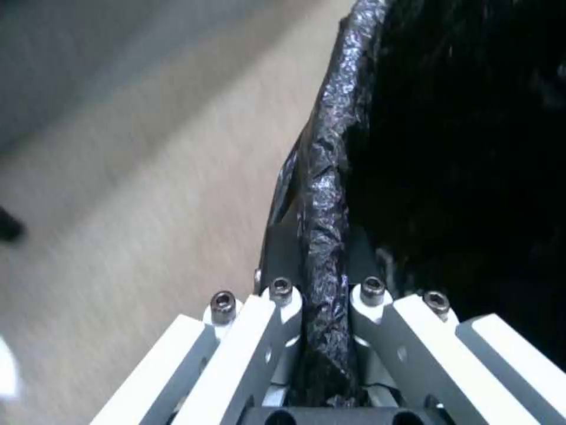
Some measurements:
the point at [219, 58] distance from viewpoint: 20.5 inches.
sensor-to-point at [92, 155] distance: 17.8 inches.
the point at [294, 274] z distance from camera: 4.0 inches.
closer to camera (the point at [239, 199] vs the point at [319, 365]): The point at [319, 365].
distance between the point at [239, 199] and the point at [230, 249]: 2.7 inches.
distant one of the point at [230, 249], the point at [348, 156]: The point at [230, 249].
